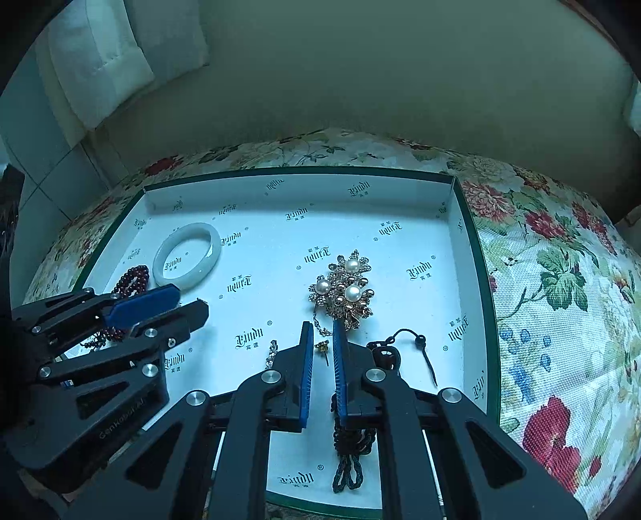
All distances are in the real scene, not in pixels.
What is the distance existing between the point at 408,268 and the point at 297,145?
0.23 meters

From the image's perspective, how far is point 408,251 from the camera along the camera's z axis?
0.17 m

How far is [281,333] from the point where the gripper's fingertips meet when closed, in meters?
0.03

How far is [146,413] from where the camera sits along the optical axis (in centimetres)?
5.8

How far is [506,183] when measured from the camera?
0.24 m

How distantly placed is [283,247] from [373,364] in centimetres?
12.1

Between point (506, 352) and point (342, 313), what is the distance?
0.362 feet

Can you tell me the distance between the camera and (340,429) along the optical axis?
0.333 feet

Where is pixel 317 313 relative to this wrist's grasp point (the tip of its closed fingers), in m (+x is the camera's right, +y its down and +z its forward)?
(-0.004, -0.009, 0.020)

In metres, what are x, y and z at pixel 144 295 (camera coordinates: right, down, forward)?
(-0.110, 0.017, 0.121)

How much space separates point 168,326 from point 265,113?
39.4cm

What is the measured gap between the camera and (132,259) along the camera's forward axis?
0.20 meters

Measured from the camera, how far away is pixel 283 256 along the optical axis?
17.9 centimetres

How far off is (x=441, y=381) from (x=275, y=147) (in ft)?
1.06

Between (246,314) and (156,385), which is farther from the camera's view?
(246,314)

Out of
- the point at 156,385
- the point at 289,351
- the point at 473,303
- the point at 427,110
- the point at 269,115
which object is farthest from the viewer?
the point at 269,115

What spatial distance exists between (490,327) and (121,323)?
0.649ft

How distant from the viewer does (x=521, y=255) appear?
0.16 metres

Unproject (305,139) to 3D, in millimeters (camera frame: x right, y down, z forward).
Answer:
(-24, -174, 300)

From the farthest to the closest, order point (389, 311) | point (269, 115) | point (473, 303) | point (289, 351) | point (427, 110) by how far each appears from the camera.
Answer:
point (269, 115) → point (427, 110) → point (389, 311) → point (473, 303) → point (289, 351)

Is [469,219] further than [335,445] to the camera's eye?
Yes

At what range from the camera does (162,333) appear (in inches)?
3.82

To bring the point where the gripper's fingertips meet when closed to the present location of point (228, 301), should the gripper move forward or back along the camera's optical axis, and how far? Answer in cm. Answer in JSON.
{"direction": "forward", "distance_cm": 3.2}

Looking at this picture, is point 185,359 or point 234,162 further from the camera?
point 234,162

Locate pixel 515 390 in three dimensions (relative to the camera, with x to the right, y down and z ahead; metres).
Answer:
(0.117, 0.075, 0.101)

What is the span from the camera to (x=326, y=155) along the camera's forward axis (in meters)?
0.27

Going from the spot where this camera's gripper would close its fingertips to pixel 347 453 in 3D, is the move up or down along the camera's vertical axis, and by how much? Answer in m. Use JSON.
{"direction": "down", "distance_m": 0.052}
